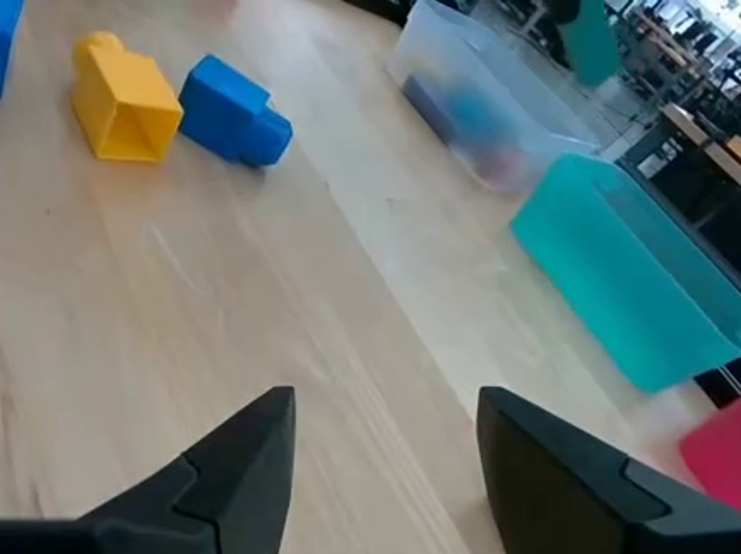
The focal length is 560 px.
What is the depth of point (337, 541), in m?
0.19
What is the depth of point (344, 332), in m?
0.26
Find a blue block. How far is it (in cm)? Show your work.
Pixel: (233, 122)
Edge pixels: (184, 84), (283, 151)
Span in the image = √((283 - 184)² + (151 - 84)²) = 120 px
Actual span ≈ 5.8 cm
Depth = focal length × actual span / span in the image = 560 × 5.8 / 120 = 27.1 cm
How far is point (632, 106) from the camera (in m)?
4.31
